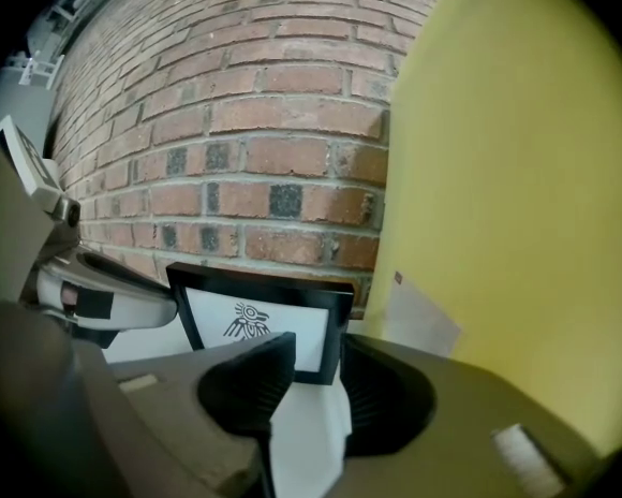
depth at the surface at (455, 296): 0.063 m.
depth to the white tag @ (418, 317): 0.092 m.
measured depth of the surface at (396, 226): 0.147 m.
